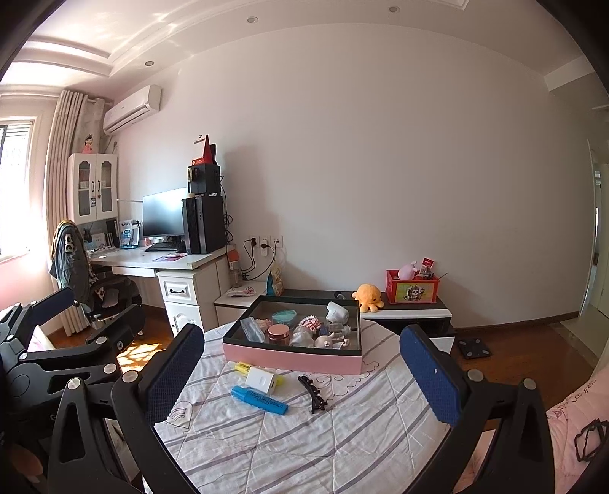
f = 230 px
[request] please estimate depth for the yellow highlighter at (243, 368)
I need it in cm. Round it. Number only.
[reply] 41
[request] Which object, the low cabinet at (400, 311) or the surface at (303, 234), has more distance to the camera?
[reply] surface at (303, 234)
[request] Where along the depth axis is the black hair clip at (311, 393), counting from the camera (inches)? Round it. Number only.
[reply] 14
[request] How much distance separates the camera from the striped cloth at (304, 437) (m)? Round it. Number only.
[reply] 0.27
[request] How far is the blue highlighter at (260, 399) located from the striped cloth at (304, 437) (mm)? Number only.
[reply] 103
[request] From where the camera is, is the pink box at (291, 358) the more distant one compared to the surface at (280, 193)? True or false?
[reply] false
